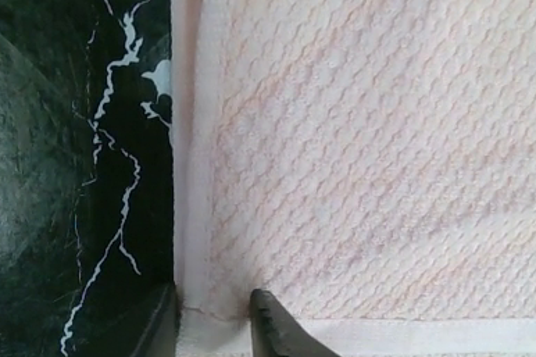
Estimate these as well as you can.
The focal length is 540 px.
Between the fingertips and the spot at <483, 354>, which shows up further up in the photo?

The fingertips

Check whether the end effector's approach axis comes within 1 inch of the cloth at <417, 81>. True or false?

False

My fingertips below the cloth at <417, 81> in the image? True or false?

True

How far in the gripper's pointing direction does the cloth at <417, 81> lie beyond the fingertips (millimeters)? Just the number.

39

